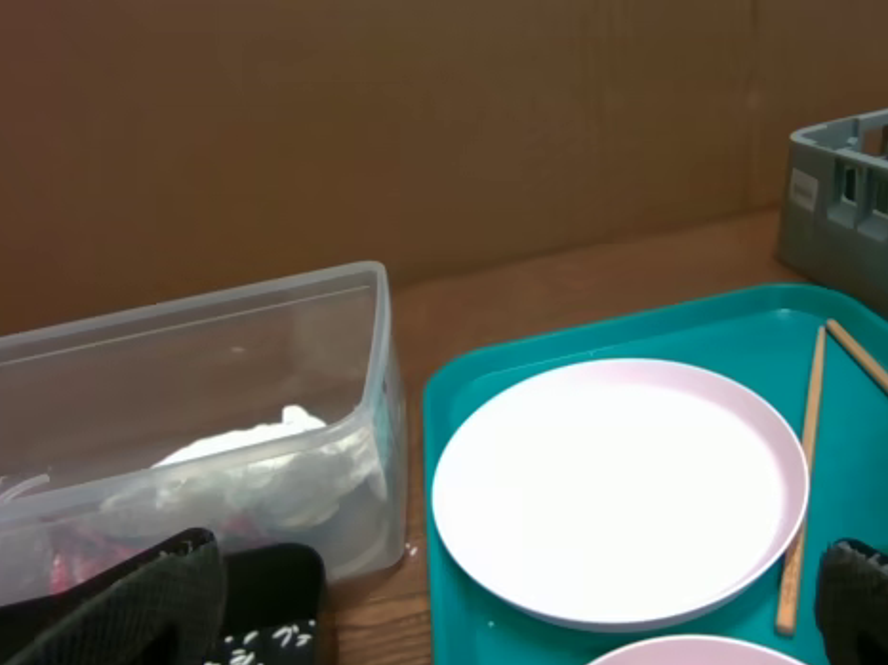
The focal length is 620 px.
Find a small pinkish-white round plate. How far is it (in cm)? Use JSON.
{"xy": [622, 479], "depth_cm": 33.1}
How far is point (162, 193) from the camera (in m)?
0.55
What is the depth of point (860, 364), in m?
0.39
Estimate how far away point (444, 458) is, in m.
0.34
